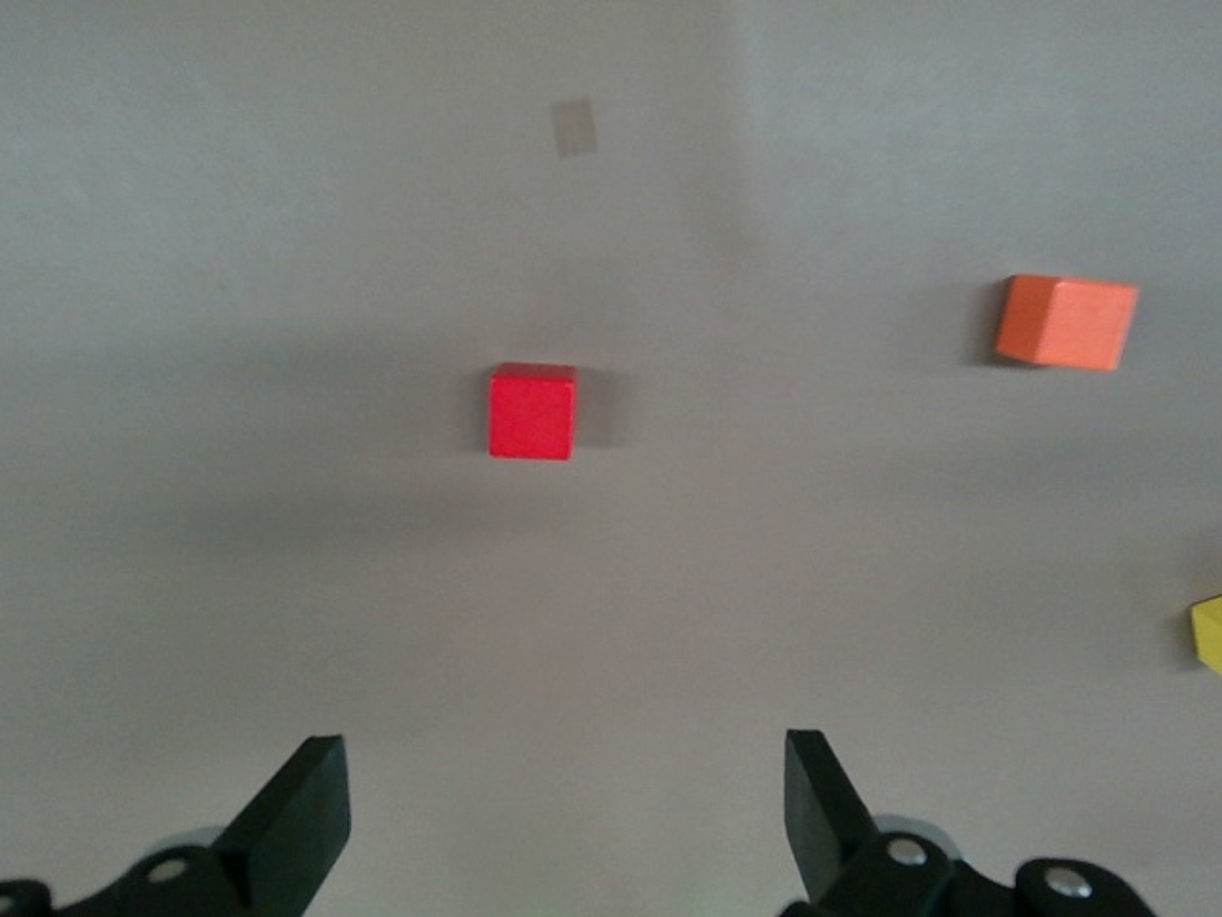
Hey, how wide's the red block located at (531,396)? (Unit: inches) 2.0 in
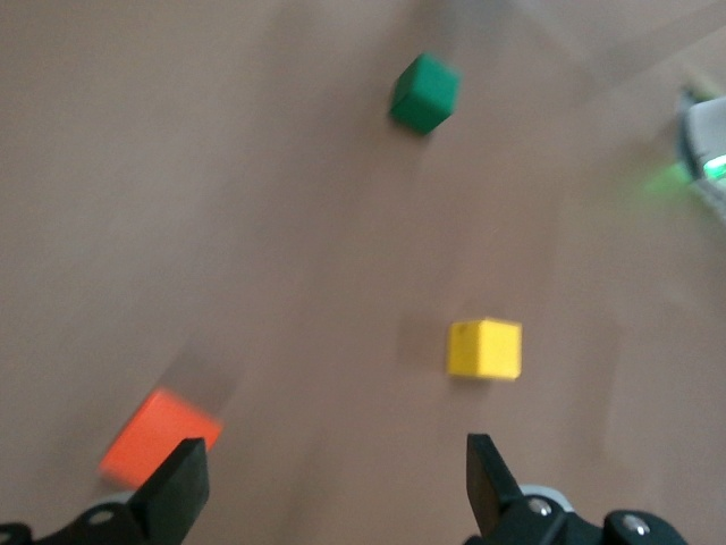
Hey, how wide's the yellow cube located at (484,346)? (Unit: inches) 2.7 in
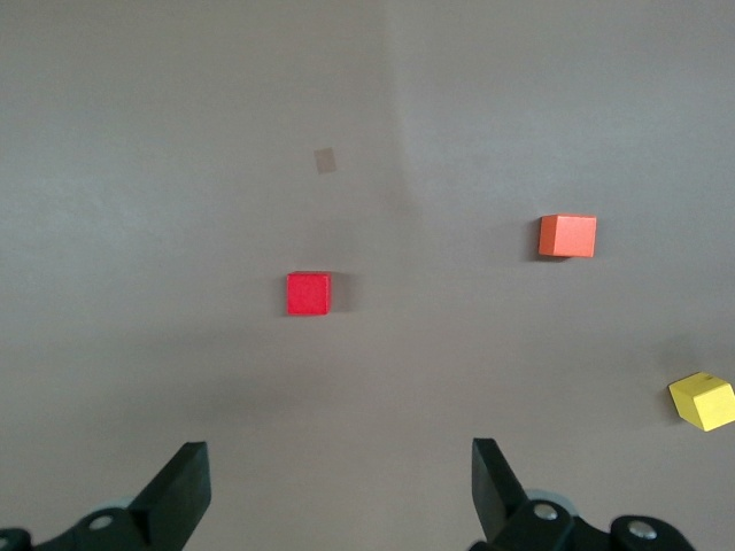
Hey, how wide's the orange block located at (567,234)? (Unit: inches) 2.3 in
